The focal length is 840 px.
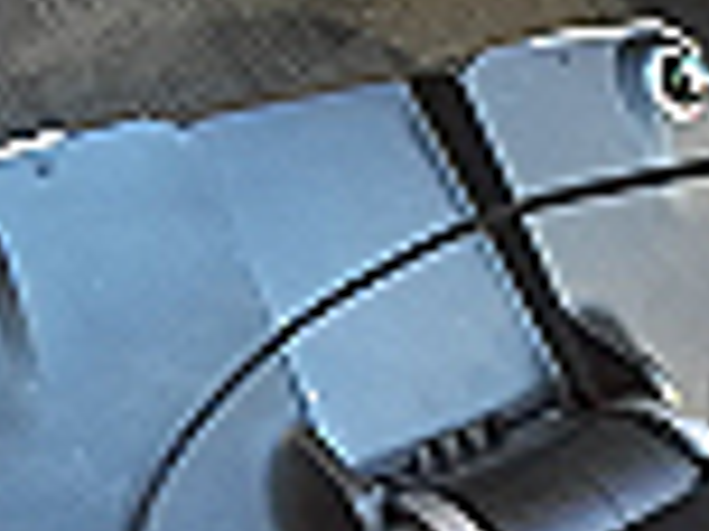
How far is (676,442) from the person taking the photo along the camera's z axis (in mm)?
445

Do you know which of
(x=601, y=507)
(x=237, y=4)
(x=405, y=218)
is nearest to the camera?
(x=601, y=507)

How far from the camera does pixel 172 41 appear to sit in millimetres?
787

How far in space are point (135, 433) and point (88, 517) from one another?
1.86 inches

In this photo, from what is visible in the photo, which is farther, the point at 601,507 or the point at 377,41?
the point at 377,41

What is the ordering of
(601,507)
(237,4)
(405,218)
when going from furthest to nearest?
1. (237,4)
2. (405,218)
3. (601,507)

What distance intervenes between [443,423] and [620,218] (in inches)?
7.45

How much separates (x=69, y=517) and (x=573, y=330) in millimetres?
326

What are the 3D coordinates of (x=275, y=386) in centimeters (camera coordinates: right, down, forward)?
(-4.5, 6.7, 46.3)

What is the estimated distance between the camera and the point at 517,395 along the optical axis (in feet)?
1.81

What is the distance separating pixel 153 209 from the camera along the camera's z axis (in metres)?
0.46

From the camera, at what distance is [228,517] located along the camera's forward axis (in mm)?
435

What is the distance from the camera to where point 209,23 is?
0.81 m

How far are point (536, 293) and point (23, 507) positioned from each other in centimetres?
33.9

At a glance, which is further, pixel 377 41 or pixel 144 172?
pixel 377 41

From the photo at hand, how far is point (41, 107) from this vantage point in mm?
718

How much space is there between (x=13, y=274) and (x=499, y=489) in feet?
0.88

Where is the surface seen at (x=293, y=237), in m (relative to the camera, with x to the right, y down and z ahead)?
(-0.039, -0.018, 0.534)

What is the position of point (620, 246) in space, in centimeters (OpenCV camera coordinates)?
(17.6, -1.2, 57.4)

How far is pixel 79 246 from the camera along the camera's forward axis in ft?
1.43

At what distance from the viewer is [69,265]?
431 mm

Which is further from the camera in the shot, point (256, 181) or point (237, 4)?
point (237, 4)

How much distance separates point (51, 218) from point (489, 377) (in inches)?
11.38
